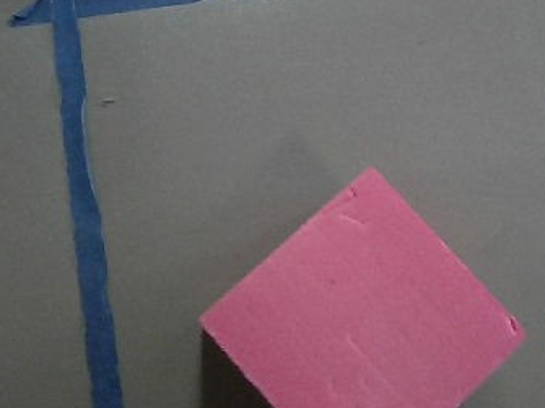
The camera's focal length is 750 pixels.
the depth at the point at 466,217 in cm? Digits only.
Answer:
26.5
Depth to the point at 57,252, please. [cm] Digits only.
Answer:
25.2
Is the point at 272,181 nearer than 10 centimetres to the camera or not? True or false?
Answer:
False.
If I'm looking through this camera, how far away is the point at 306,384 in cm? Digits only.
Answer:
19.4
